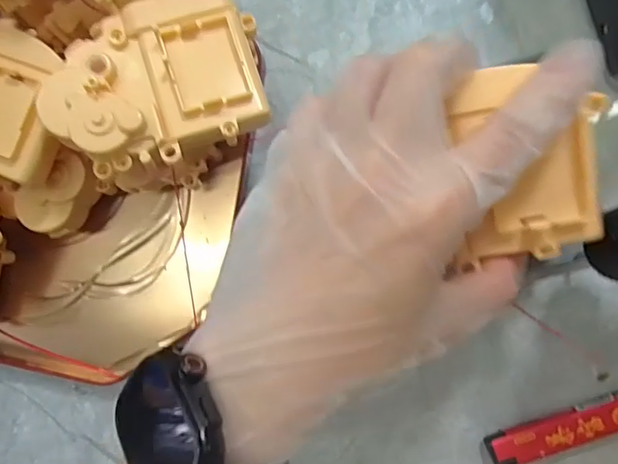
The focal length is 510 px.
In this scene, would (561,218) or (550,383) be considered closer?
(561,218)

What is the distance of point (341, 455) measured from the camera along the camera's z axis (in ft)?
0.931

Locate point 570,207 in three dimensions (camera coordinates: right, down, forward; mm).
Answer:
(96, -9, 189)

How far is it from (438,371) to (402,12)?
0.200 meters

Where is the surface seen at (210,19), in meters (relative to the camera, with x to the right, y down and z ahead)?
(-0.046, -0.098, 0.236)

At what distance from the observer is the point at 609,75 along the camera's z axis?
26.8cm

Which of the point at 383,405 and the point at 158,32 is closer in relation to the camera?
the point at 158,32

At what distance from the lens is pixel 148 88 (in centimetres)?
23.2

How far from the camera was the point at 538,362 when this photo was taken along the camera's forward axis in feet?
0.902

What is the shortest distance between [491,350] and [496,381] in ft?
0.054

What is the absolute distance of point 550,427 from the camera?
0.265 metres

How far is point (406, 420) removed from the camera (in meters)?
0.283

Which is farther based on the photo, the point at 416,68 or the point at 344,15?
the point at 344,15

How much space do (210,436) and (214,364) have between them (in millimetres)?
23

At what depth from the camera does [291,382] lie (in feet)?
0.540

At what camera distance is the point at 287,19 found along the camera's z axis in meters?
0.295

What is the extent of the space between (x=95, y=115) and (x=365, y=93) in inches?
4.80

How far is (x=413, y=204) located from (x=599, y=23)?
18.7cm

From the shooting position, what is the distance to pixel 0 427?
31.0 centimetres

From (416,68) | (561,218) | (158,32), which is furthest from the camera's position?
(158,32)

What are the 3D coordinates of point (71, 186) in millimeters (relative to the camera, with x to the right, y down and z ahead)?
(-126, -24, 268)

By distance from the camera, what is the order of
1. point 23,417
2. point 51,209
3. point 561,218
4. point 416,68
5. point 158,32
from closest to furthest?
point 416,68, point 561,218, point 158,32, point 51,209, point 23,417

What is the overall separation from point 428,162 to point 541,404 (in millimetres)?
184
